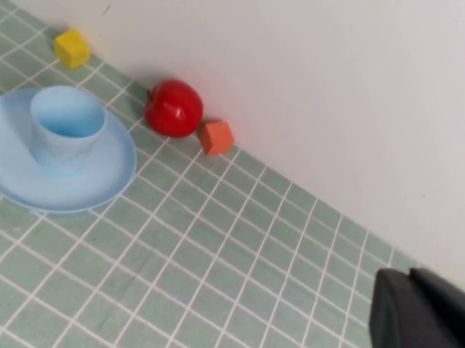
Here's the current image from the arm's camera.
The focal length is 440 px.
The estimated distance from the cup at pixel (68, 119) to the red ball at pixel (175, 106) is 14.1 cm.
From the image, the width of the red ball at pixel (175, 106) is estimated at 7.8 cm.
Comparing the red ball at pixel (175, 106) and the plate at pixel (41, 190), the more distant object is the red ball.
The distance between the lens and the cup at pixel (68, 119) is 52.8 cm.
